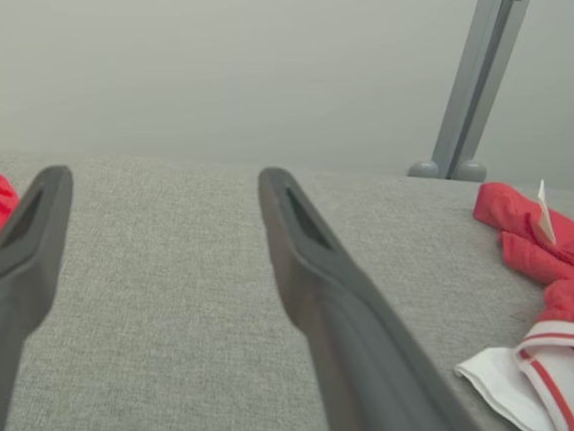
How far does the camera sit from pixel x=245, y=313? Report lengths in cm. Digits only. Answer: 26.7
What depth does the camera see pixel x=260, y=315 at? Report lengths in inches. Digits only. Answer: 10.5
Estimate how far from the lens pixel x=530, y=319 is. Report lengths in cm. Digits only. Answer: 29.6
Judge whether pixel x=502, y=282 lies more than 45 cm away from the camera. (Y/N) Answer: N
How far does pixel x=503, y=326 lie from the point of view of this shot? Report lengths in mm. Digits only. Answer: 288
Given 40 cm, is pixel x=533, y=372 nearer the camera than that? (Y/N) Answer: Y
